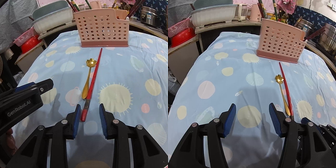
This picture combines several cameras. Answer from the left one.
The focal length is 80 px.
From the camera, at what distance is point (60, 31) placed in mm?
574

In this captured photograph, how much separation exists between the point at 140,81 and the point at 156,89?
46mm

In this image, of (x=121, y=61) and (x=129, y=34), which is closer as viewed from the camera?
(x=121, y=61)

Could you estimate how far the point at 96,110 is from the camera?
13.0 centimetres

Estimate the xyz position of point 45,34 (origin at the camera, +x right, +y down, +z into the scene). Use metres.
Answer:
(-0.320, -0.403, 0.509)

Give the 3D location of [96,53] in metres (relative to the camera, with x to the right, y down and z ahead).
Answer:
(0.041, -0.099, 0.244)

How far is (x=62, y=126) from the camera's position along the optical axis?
0.070 meters

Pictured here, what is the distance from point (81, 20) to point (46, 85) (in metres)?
0.242

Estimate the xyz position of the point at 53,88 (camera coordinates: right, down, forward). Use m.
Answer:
(-0.075, 0.010, 0.186)

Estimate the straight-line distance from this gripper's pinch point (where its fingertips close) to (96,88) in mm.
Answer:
47

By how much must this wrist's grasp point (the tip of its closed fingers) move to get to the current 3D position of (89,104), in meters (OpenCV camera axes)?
(-0.001, -0.006, 0.013)

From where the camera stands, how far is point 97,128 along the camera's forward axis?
11.1 centimetres

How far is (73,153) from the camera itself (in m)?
0.090

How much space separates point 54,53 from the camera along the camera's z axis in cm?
30.8

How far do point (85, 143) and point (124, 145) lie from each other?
0.077 meters

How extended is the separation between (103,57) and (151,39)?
323 millimetres

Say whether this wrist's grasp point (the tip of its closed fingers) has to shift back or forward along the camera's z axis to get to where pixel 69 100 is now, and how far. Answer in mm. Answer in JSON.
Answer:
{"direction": "forward", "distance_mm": 28}

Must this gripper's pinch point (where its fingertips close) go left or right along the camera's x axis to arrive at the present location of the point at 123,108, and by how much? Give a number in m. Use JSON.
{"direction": "right", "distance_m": 0.057}

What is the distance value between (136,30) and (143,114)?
83.3cm

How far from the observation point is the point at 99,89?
15.6cm

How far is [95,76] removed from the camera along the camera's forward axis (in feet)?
0.586

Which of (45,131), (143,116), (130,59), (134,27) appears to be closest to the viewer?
(45,131)

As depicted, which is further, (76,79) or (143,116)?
(76,79)

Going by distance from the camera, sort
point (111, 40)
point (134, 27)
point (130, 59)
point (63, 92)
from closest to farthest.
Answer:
point (63, 92)
point (130, 59)
point (111, 40)
point (134, 27)

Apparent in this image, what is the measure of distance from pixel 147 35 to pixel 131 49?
0.232m

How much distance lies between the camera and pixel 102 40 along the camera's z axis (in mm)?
253

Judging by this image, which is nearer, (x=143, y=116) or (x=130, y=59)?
(x=143, y=116)
